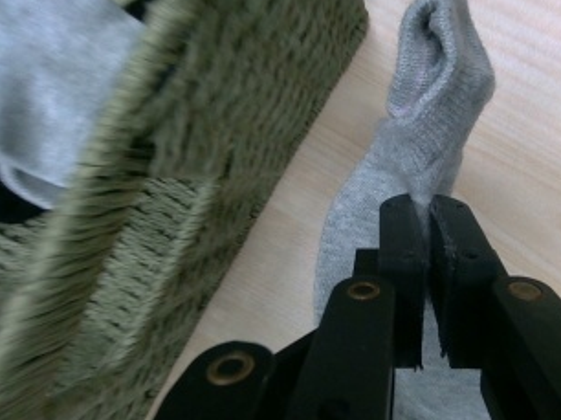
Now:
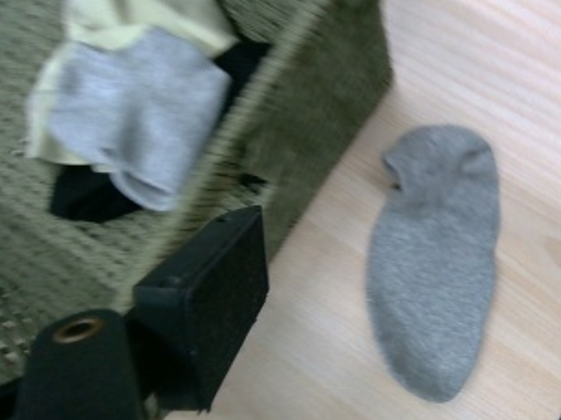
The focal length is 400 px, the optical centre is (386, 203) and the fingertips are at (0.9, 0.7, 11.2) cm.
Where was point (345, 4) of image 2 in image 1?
out of view
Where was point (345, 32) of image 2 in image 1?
out of view
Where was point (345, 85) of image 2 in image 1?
[304, 39]
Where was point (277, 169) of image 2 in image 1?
[215, 163]
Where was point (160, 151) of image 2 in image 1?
[63, 138]
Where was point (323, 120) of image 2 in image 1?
[277, 89]
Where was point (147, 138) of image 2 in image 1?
[43, 121]
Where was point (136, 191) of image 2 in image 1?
[36, 192]
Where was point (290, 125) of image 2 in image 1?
[223, 104]
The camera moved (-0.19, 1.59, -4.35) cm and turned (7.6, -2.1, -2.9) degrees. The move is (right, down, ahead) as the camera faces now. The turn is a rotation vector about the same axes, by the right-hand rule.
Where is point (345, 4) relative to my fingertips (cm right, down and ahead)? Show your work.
Match in image 1: out of view, so can't triangulate
Estimated depth ≈ 13.8 cm
Right of the camera = (x - centre x) · depth / focal length = (345 - 386) · 13.8 / 400 = -1.4 cm
Down from the camera = (y - centre y) · depth / focal length = (4 - 203) · 13.8 / 400 = -6.9 cm
Offset = (right, down, depth) - fingertips = (-1.4, -6.9, 13.8) - (0.9, 0.7, 11.2) = (-2.3, -7.6, 2.6) cm
Is that point where the fingertips would close? no
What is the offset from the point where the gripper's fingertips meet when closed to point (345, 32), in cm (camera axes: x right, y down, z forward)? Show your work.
Match in image 1: out of view, so can't triangulate
Estimated depth ≈ 15.0 cm
Right of the camera = (x - centre x) · depth / focal length = (345 - 386) · 15.0 / 400 = -1.5 cm
Down from the camera = (y - centre y) · depth / focal length = (32 - 203) · 15.0 / 400 = -6.4 cm
Offset = (right, down, depth) - fingertips = (-1.5, -6.4, 15.0) - (0.9, 0.7, 11.2) = (-2.4, -7.1, 3.8) cm
Is that point where the fingertips would close? no
